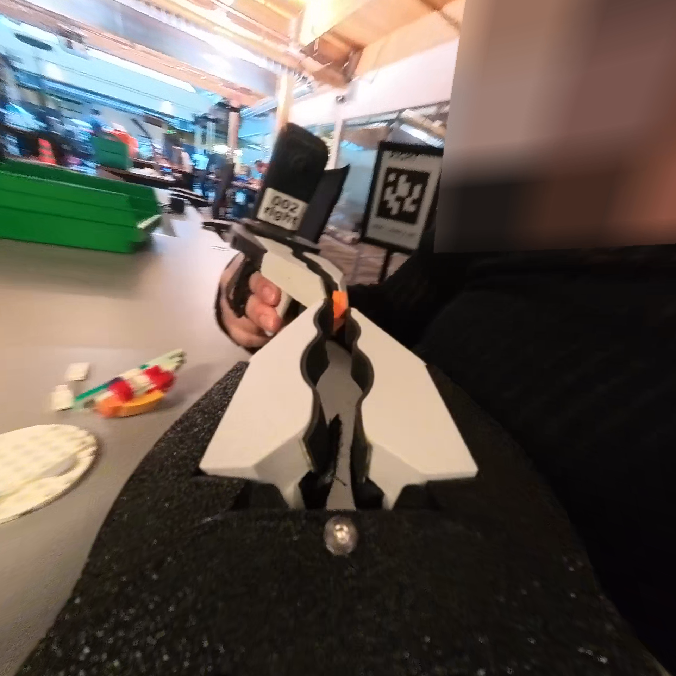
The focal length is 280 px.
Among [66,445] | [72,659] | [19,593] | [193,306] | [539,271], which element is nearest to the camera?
[72,659]

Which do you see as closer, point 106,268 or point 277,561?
point 277,561

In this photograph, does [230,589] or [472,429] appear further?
[472,429]

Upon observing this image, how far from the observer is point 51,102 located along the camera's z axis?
4.380 m

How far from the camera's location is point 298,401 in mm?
81

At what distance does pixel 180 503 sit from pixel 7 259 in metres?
0.567

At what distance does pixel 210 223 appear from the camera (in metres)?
1.252

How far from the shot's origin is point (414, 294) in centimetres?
40.1

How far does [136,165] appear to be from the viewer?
145.02 inches

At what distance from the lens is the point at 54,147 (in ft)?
13.750

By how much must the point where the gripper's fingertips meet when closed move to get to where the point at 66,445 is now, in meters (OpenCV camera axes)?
(-0.165, 0.081, 0.020)

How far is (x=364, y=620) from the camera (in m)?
0.041

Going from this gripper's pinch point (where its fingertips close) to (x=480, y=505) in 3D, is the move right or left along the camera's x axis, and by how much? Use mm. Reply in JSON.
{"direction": "right", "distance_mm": 29}

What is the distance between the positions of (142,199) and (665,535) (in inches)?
34.83

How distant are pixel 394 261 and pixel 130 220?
154.45 inches

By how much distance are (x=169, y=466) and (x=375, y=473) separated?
49mm

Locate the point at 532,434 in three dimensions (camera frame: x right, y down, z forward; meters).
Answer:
(0.130, 0.065, 0.190)

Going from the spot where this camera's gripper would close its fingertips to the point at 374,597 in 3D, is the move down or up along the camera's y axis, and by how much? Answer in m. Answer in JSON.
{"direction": "down", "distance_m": 0.054}

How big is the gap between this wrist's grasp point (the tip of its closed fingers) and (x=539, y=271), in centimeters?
18.8

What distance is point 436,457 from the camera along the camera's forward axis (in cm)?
6.7

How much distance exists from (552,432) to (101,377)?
34.1 cm

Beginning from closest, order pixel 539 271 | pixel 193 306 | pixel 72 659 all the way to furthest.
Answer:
pixel 72 659 < pixel 539 271 < pixel 193 306

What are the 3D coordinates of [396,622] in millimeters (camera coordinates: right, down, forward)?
(8, 41, 41)

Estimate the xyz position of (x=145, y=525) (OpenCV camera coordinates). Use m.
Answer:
(-0.037, 0.036, 0.054)

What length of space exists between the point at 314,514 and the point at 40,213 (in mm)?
657

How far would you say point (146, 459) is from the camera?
66mm

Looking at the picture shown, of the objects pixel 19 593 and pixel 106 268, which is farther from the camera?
pixel 106 268
